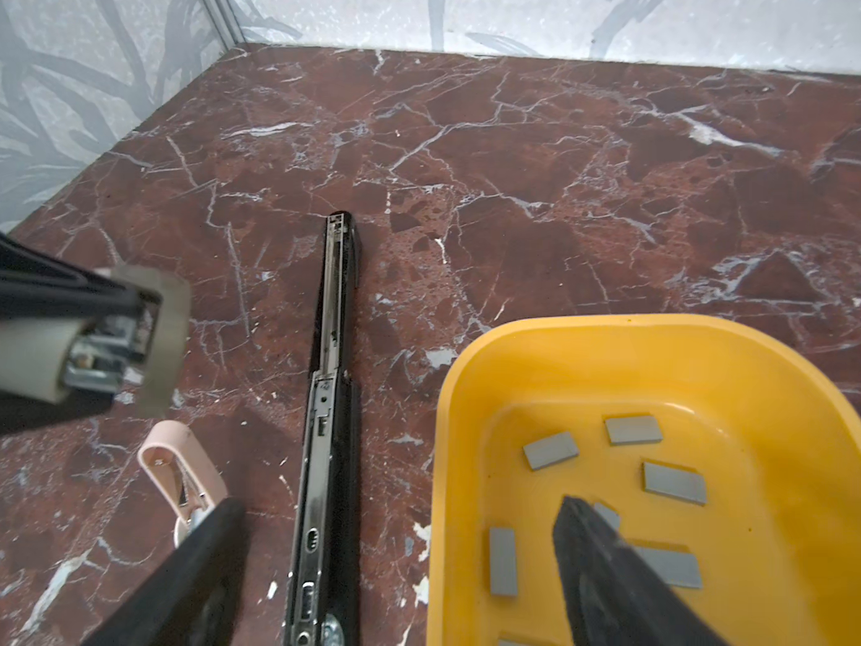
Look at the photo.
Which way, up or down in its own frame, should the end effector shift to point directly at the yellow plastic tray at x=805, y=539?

Down

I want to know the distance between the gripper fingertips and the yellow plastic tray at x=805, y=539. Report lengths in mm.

About 206 millimetres

